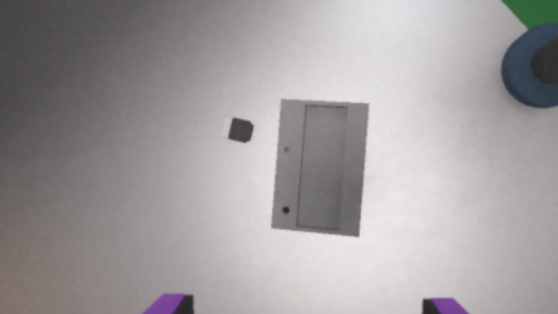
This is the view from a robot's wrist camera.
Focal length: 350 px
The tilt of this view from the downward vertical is 12°.
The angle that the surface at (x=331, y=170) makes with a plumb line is 90°.
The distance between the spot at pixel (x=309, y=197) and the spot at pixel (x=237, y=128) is 0.131 meters.
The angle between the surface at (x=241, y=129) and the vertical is 89°.
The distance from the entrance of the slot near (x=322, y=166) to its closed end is 0.009 meters.
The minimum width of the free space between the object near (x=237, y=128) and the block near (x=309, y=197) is 0.044 meters.
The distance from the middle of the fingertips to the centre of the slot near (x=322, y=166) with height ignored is 0.052 meters.
